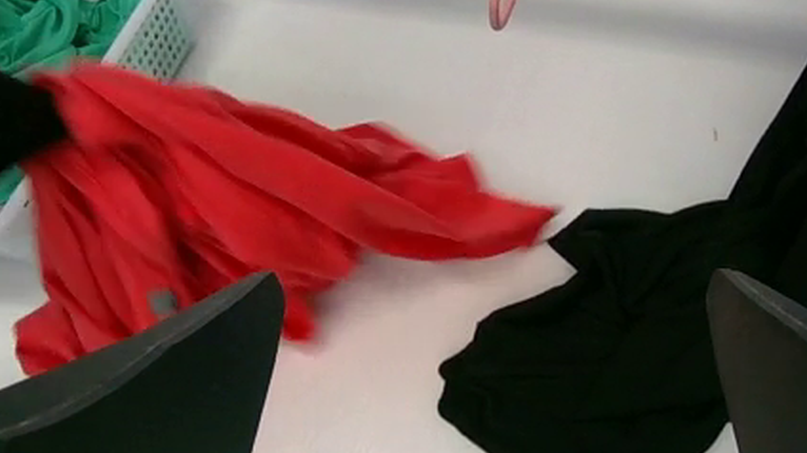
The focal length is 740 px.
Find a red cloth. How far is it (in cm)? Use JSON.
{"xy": [181, 191], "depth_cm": 42.4}
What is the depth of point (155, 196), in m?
0.409
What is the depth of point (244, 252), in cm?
44.0
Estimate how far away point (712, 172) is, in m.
0.577
